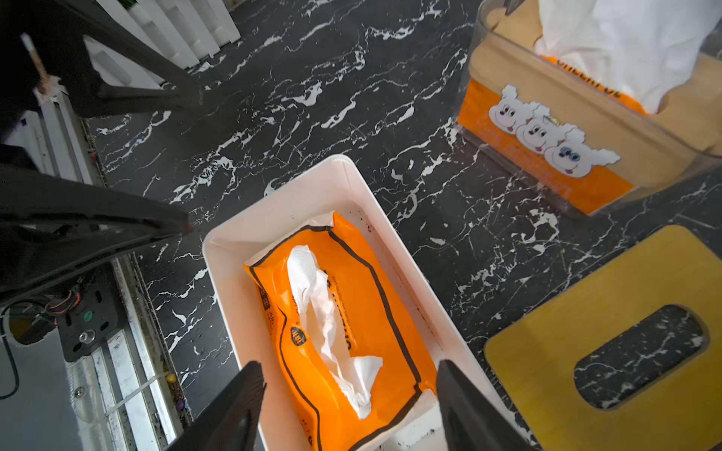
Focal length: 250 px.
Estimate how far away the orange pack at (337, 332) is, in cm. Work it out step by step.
Real size ~ 9.7 cm
Edge pixels: (278, 361), (401, 301)
Size in pixels = sqrt((401 - 278)**2 + (361 - 301)**2) = 137 px
Distance = focal length * real size / size in pixels = 250 * 9.7 / 137 = 17.7 cm
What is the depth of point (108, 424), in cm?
25.7
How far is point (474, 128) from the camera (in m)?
0.266
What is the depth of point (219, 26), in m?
0.374
